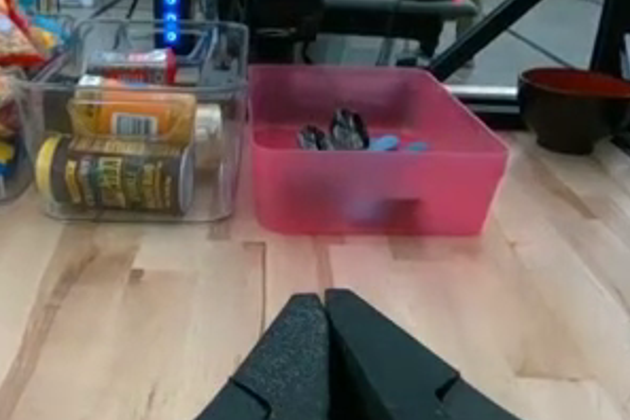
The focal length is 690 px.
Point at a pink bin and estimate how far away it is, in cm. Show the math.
Pixel: (401, 191)
Edge pixels: (253, 150), (505, 150)
Apparent size = 505 − 253 = 252 px
Real size ≈ 18.6 cm
Distance = focal length × real size ÷ apparent size = 690 × 18.6 ÷ 252 = 50.9 cm
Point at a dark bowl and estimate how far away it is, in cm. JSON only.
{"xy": [575, 105], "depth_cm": 64.5}
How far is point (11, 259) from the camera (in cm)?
45.4
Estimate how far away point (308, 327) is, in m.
0.091
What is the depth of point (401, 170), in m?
0.486
